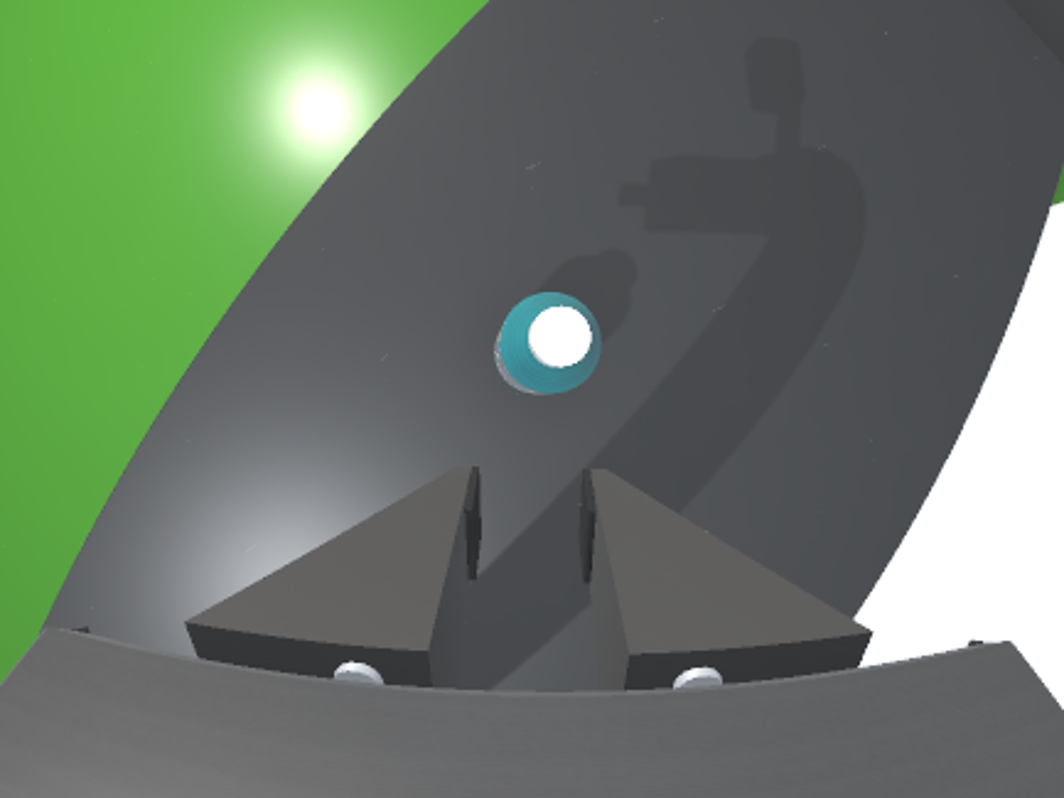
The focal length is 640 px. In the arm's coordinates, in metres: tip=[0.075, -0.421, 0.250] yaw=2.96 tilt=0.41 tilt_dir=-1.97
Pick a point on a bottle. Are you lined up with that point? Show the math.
Bottle: at (549, 342)
Spot straight below the gripper: (487, 423)
Error right in the picture ≈ 0.027 m
Error up in the picture ≈ 0.047 m
Picture right, in the arm's axes = (cos(yaw), sin(yaw)) = (cos(2.96), sin(2.96)) = (-0.984, 0.181)
Picture up, in the arm's axes = (-sin(yaw), cos(yaw)) = (-0.181, -0.984)
Move = error right · picture right + error up · picture up = 0.027 · (-0.984, 0.181) + 0.047 · (-0.181, -0.984) = (-0.035, -0.041) m
Goal = tip + move = (0.075, -0.421) + (-0.035, -0.041) = (0.040, -0.462) m
Length of the move = √((-0.035)² + (-0.041)²) = 0.054 m
Lined up (within 0.02 m)? 0.054 ≥ 0.02, so no
